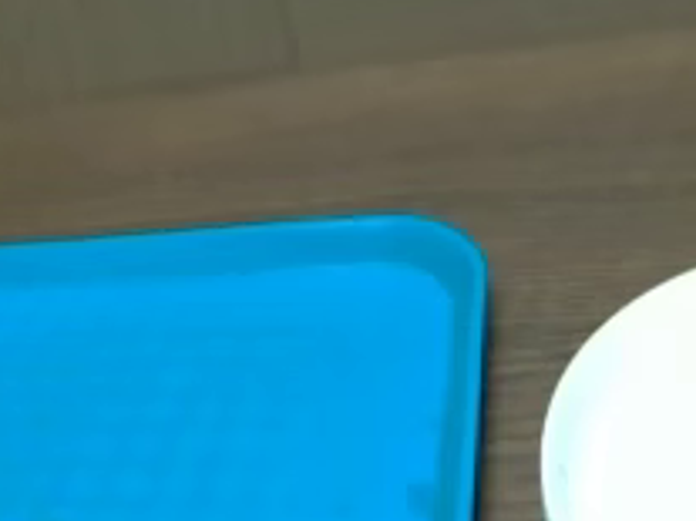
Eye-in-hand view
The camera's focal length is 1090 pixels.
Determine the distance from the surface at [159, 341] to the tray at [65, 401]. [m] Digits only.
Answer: 0.044
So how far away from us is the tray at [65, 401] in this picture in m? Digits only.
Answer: 0.418
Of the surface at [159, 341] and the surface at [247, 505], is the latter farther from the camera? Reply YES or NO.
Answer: NO
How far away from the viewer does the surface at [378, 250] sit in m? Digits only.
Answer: 0.454
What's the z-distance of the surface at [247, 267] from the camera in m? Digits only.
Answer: 0.468
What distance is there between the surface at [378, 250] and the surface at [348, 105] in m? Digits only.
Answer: 0.162
